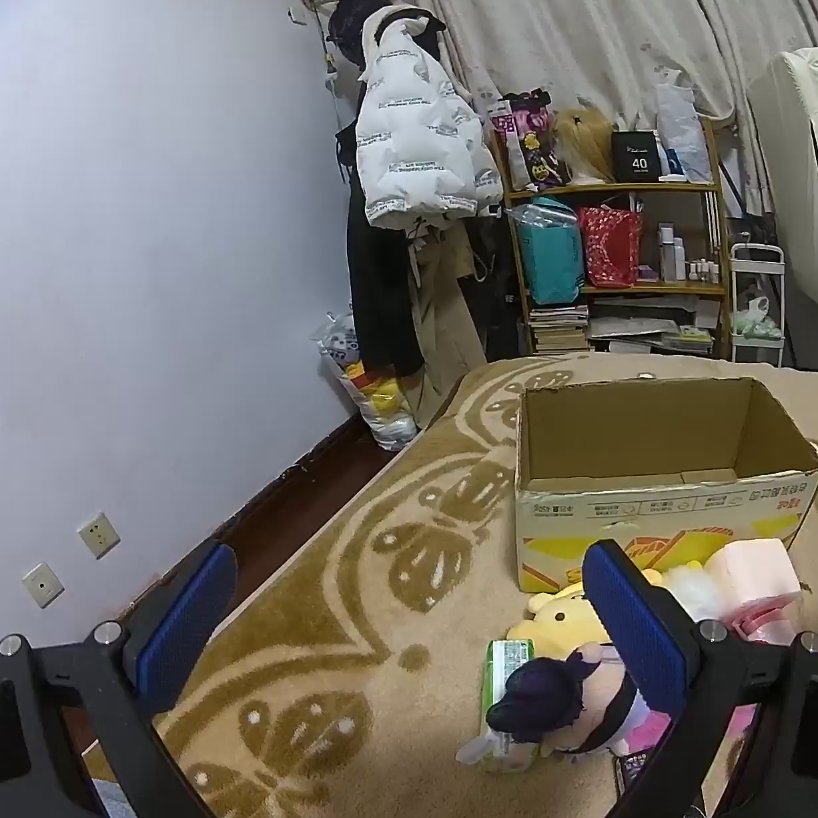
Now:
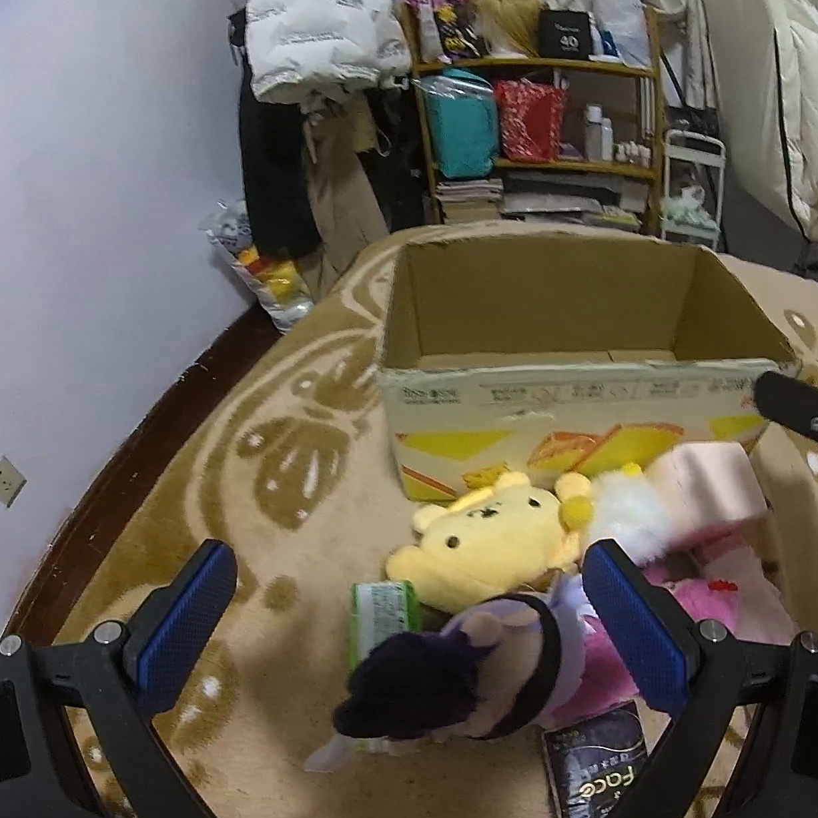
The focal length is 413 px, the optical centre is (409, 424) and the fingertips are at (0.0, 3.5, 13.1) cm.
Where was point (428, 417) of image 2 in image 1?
[548, 526]
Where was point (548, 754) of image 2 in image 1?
[620, 775]
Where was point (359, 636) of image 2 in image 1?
[493, 678]
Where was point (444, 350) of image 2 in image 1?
[550, 475]
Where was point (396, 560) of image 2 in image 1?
[515, 631]
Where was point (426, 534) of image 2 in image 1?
[539, 612]
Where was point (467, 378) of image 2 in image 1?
[580, 498]
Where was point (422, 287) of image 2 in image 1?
[535, 425]
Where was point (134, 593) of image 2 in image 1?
[270, 651]
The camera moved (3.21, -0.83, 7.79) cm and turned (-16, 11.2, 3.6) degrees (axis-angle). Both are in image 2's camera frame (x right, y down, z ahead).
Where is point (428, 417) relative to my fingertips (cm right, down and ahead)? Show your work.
Same point in image 1: (548, 526)
Lens distortion: too large to triangulate
Estimated depth ≈ 19.8 cm
Right of the camera = (x − centre x) × depth ÷ focal length = (428 − 409) × 19.8 ÷ 413 = 0.9 cm
Down from the camera = (y − centre y) × depth ÷ focal length = (417 − 424) × 19.8 ÷ 413 = -0.3 cm
From the fingertips = (right, down, depth) − fingertips = (0.9, -0.3, 19.8) − (0.0, 3.5, 13.1) = (0.9, -3.8, 6.7) cm
Is that point where the fingertips would close? no
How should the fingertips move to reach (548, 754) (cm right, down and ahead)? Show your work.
Same point in image 1: (620, 775)
Lens distortion: too large to triangulate
Estimated depth ≈ 13.1 cm
Right of the camera ≈ 6.1 cm
Down from the camera ≈ 14.6 cm
From the fingertips = (right, down, depth) − fingertips = (6.1, 14.6, 13.1) − (0.0, 3.5, 13.1) = (6.1, 11.1, 0.0) cm
Is that point where the fingertips would close? no
